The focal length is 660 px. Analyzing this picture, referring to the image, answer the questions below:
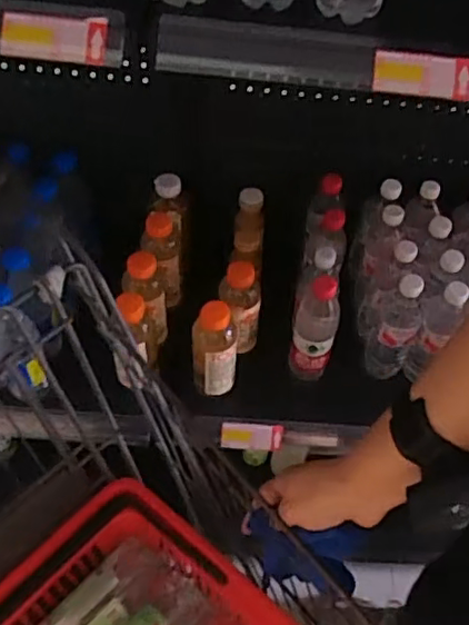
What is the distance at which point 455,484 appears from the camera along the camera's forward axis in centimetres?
45.0

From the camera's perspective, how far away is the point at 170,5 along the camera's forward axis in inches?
24.27

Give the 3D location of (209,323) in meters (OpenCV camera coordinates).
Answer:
(-0.030, 0.012, 0.908)

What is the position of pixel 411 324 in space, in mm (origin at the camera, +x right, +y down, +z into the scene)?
(256, 15, 923)

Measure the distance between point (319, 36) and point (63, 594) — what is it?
0.611 metres

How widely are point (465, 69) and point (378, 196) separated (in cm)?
43.7

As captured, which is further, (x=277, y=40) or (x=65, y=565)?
(x=65, y=565)

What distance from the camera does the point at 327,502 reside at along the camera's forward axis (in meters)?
0.552

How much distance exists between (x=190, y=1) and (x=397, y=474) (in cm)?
46.6

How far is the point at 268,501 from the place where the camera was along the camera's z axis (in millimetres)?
609

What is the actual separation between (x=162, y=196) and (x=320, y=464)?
586 mm

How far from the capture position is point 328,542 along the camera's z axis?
56.2 cm

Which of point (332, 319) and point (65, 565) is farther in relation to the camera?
point (332, 319)

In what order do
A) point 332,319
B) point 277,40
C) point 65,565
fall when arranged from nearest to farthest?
point 277,40
point 65,565
point 332,319

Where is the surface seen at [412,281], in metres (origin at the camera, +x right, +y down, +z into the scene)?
(0.247, -0.043, 0.881)

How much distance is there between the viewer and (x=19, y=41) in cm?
58.9

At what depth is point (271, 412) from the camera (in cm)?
115.5

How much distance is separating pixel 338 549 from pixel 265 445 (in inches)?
17.14

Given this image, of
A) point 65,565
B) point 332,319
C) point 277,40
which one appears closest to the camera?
point 277,40

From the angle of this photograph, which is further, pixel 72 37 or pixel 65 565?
pixel 65 565

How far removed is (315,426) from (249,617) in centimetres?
38.5

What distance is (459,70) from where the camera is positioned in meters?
0.574

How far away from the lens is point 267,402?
3.769 feet
